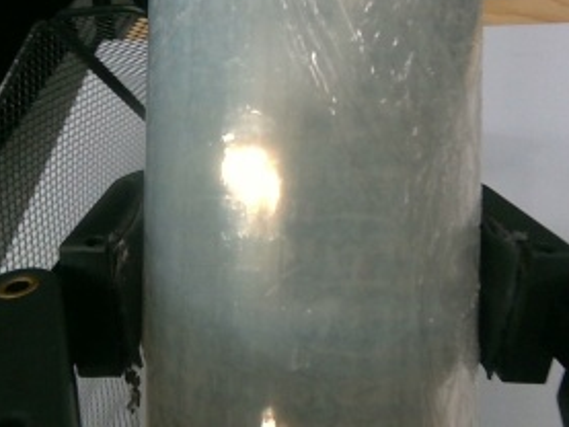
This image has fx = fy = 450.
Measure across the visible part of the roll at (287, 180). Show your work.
True span ≈ 5.5 cm
Endpoints: (147, 179), (480, 182)
Apparent span = √((480 − 147)² + (182 − 179)²) = 333 px
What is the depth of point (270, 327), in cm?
6.4
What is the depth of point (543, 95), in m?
0.265
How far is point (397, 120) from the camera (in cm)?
6.5
